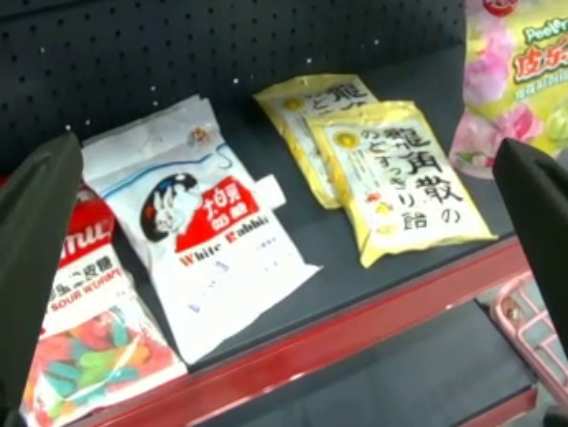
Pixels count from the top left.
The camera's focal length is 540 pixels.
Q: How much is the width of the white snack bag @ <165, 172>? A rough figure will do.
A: 12 centimeters
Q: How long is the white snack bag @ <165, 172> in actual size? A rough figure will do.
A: 22 centimeters
